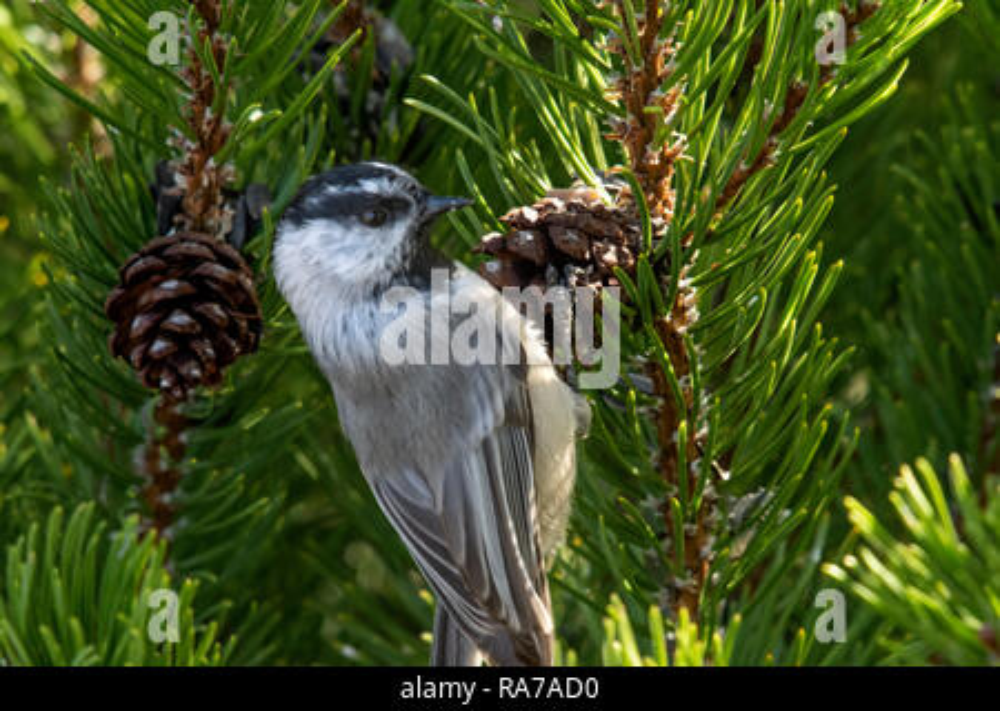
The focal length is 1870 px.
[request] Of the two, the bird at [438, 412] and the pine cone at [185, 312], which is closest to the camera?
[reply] Out of the bird at [438, 412] and the pine cone at [185, 312], closest to the camera is the pine cone.
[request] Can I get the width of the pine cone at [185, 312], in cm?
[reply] In reality, the pine cone at [185, 312] is 2.5 centimeters wide.
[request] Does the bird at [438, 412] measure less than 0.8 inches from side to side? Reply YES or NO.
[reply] NO
